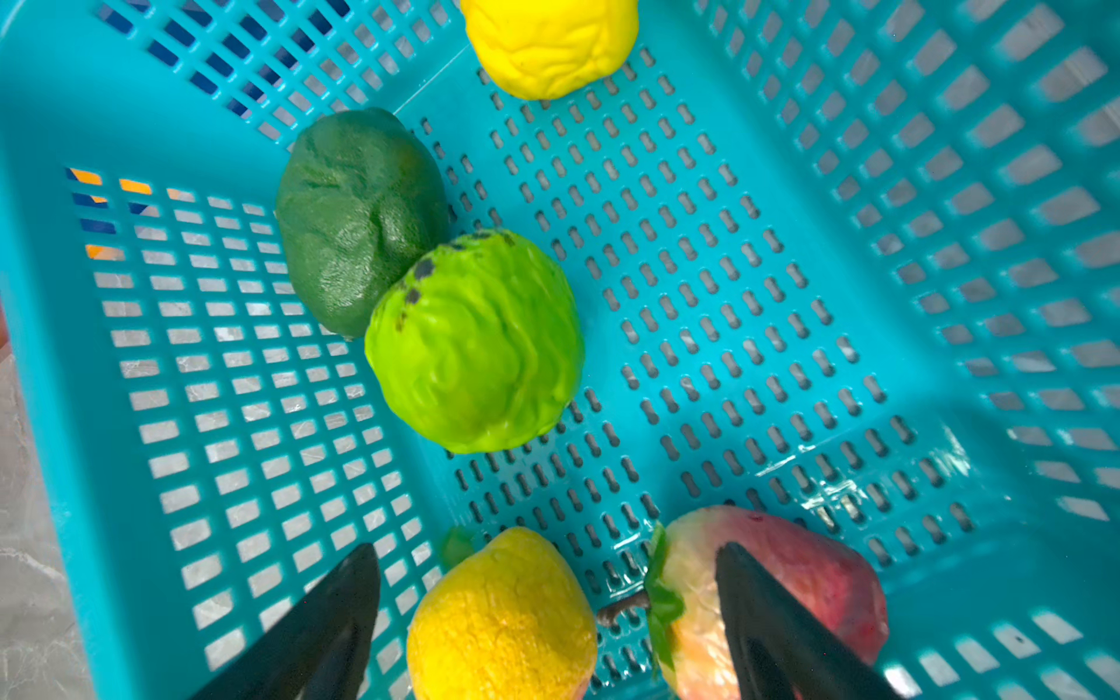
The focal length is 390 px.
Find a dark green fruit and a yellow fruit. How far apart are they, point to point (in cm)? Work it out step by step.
Dark green fruit: at (356, 217), depth: about 14.1 cm
Yellow fruit: at (549, 42), depth: about 13.5 cm
Difference in the image plane: about 8.8 cm
Depth difference = 14.1 - 13.5 = 0.6 cm
Total distance = sqrt(difference in the image plane^2 + depth difference^2) = sqrt(8.8^2 + 0.6^2) = 8.8 cm
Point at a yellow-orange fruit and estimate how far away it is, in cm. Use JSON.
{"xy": [503, 619], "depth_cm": 11.8}
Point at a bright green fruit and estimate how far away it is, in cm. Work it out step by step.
Position in the image: (475, 343)
Edge pixels: (435, 248), (523, 444)
Apparent span = sqrt((523 - 435)^2 + (444 - 248)^2) = 215 px
True span: about 6.8 cm
Distance = focal length * true span / apparent span = 390 * 6.8 / 215 = 12.3 cm
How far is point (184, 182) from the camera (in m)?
0.168
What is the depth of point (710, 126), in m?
0.158
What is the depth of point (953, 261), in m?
0.110
